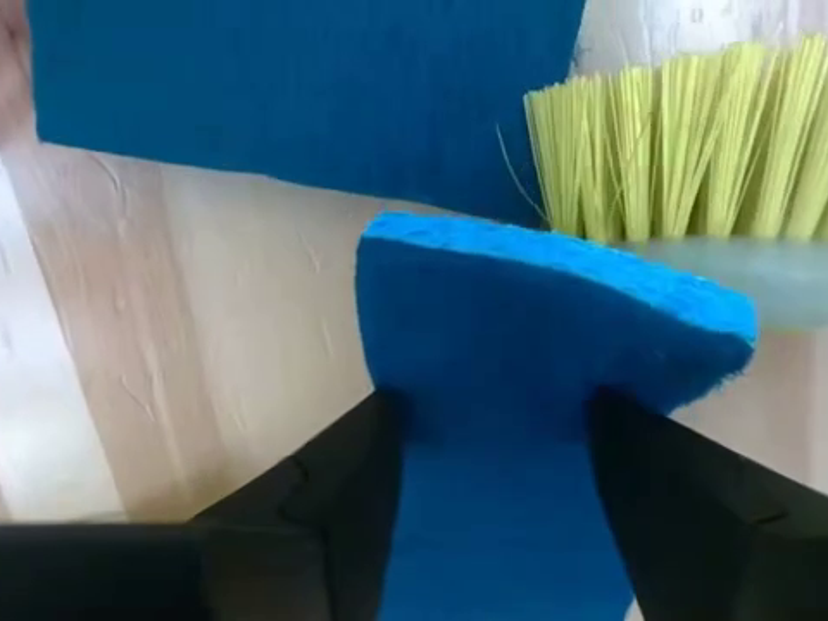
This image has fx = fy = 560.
<question>Suppose a pointer is wrongly resting on the blue sponge at (556, 345) instead of the yellow-green brush at (752, 145). To fix it, should it slide right or left in the picture?</question>
<answer>Right</answer>
<question>If this image were mirrored left-to-right, would the yellow-green brush at (752, 145) then be to the left or right of the blue sponge at (556, 345)?</question>
<answer>Left</answer>
